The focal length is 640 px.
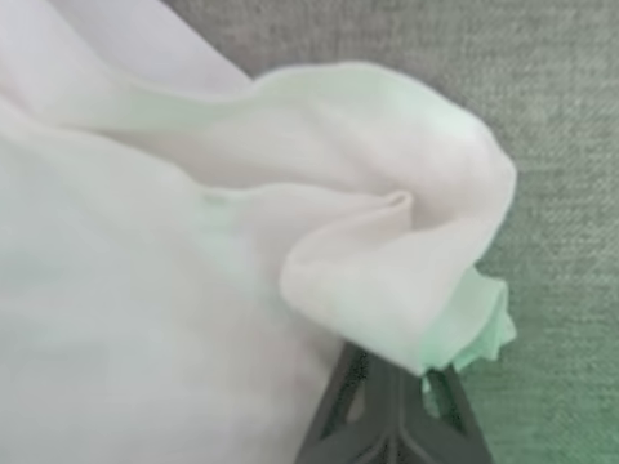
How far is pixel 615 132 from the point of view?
0.307ft

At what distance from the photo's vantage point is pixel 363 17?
0.327 feet

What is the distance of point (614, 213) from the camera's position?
94 mm

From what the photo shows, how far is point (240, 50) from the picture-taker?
0.337 feet

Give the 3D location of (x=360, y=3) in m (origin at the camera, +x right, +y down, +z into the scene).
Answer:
(0.008, -0.036, 0.100)

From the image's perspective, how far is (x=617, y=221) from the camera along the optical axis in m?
0.094

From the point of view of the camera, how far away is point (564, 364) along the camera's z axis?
96 millimetres

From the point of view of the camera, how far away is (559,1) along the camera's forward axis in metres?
0.095

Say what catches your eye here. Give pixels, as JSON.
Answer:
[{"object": "white sleeve", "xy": [379, 280]}]

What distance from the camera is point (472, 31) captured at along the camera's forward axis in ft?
0.318
